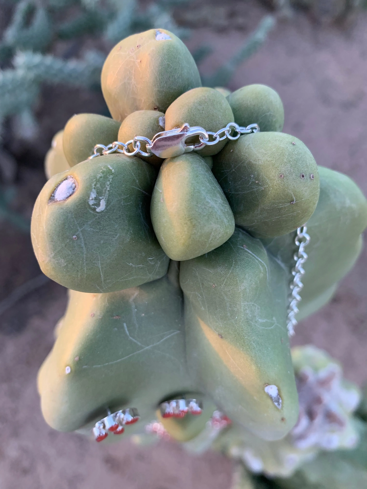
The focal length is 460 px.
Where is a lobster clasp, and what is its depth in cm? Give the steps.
Position in the image: (175, 142)
Opposite edges: (147, 149), (207, 132)
Span in pixels = √((207 − 147)² + (149 − 132)²) = 62 px
True span ≈ 1.2 cm
Depth = focal length × true span / span in pixels = 460 × 1.2 / 62 = 8.9 cm
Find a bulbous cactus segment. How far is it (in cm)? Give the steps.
Position in the image: (241, 335)
Opposite edges: (222, 245), (264, 437)
Span in pixels = √((264 − 222)² + (437 − 245)²) = 197 px
True span ≈ 4.4 cm
Depth = focal length × true span / span in pixels = 460 × 4.4 / 197 = 10.3 cm
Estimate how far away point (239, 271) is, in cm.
10.1
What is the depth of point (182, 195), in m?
0.087
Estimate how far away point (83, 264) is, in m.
0.090
